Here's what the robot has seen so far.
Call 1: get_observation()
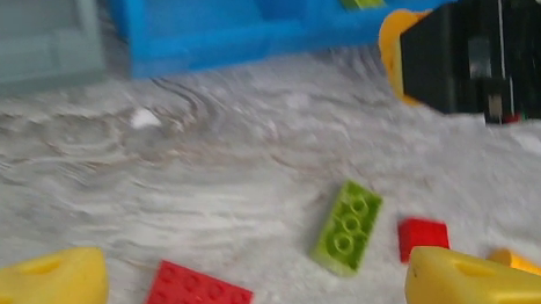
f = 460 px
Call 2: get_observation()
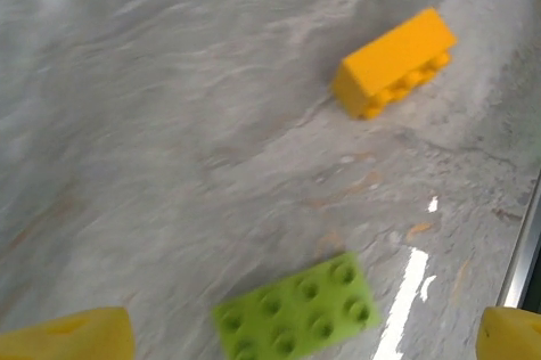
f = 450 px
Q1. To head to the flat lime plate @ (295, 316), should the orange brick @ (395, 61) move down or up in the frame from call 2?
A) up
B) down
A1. B)

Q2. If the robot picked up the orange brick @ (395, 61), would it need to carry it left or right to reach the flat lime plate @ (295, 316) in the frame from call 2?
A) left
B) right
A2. A)

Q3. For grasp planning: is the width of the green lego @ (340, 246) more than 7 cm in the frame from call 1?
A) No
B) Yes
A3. A)

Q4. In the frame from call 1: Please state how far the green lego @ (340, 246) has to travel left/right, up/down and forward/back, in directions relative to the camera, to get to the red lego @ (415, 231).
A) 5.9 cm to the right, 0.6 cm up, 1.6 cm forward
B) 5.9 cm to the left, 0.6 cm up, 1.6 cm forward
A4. A)

